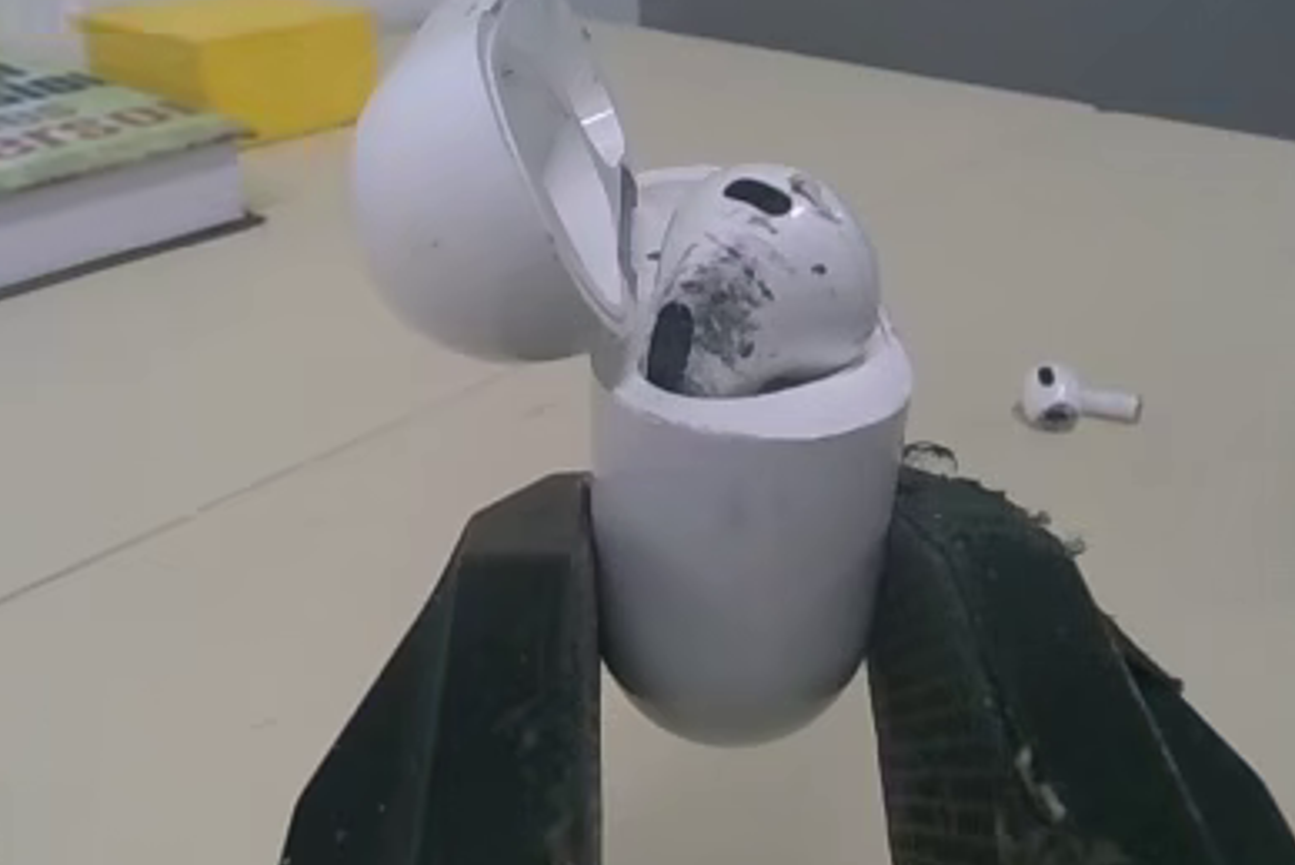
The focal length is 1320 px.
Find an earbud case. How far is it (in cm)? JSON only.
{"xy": [508, 225], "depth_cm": 6.9}
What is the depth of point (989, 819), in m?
0.066
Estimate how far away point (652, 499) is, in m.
0.079
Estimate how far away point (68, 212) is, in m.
0.444
